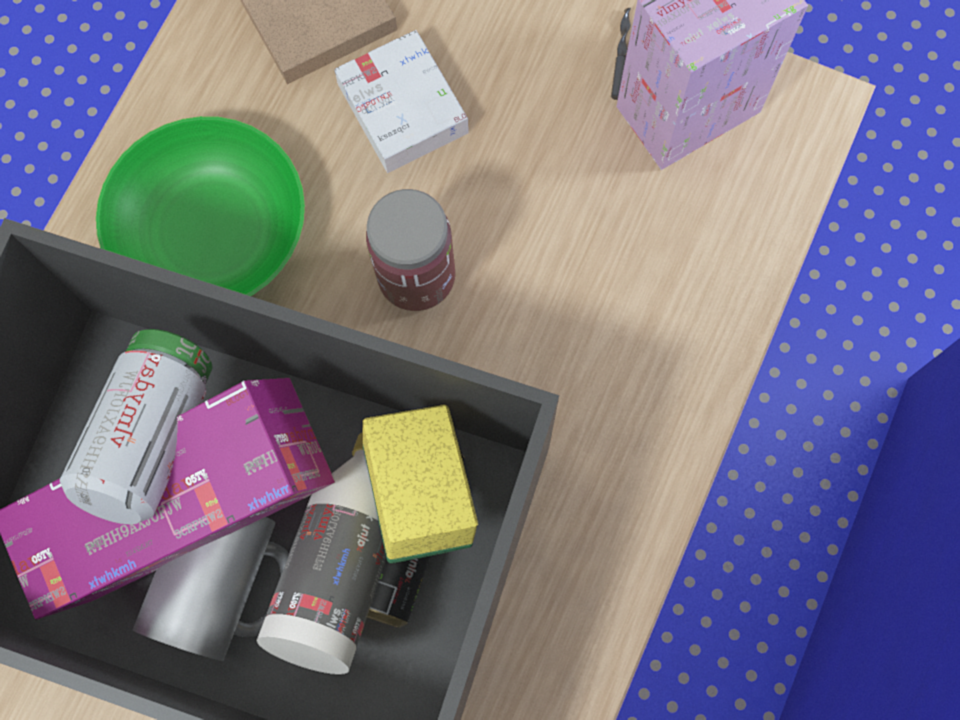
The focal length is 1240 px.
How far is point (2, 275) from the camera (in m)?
0.814
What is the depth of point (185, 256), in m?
0.979
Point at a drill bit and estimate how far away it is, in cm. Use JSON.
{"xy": [621, 54], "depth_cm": 101.6}
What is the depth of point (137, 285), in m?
0.831
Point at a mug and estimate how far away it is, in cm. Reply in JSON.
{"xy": [208, 592], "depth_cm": 83.5}
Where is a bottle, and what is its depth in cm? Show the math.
Pixel: (329, 575)
Opposite edges: (299, 665), (368, 477)
Span in the image = sqrt((368 - 299)^2 + (665 - 477)^2) = 200 px
True span ≈ 13.0 cm
Distance from the camera = focal length * true span / span in the image = 1240 * 13.0 / 200 = 80.6 cm
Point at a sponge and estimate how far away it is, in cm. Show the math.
Pixel: (418, 483)
Opposite edges: (404, 412), (435, 554)
Span in the image = sqrt((435 - 404)^2 + (554 - 412)^2) = 145 px
True span ≈ 9.4 cm
Distance from the camera = focal length * true span / span in the image = 1240 * 9.4 / 145 = 80.4 cm
